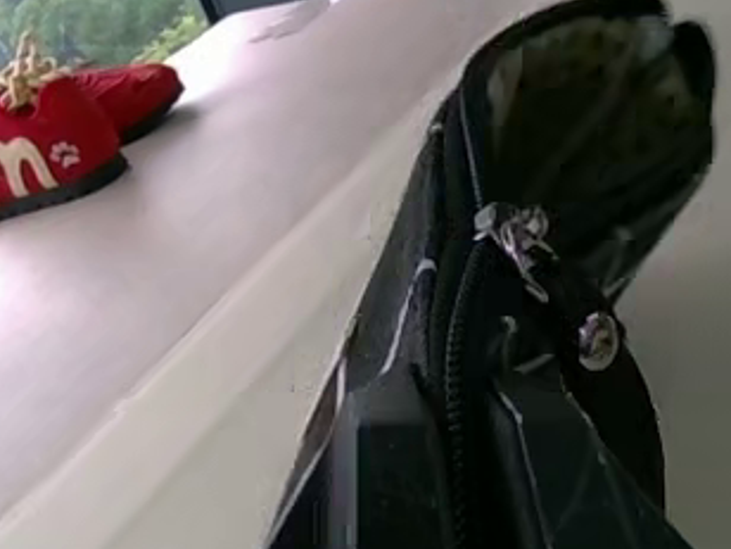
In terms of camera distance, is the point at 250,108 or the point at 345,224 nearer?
the point at 345,224

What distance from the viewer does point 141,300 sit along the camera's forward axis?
1.189 ft

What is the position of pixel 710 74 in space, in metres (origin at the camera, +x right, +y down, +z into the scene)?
(0.059, -0.034, 0.166)

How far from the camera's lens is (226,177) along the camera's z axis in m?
0.452

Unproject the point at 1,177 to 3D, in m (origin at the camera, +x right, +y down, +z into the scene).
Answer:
(-0.184, -0.048, 0.481)

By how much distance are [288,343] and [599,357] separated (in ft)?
0.621

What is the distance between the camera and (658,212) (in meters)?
0.156

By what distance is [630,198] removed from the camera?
15.0cm

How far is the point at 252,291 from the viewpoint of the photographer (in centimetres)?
33.6

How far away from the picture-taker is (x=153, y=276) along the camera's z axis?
0.380 m

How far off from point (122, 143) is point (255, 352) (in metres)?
0.284

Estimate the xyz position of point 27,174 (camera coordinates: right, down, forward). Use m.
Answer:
(-0.170, -0.049, 0.480)

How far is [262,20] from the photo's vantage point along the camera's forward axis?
0.691 metres

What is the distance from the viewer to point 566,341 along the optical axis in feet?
0.369

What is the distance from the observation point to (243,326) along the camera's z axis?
12.48 inches

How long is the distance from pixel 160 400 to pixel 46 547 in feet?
0.199

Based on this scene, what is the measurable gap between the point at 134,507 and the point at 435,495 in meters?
0.200

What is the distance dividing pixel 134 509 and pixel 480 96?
157 millimetres

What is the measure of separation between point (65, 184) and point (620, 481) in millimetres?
453
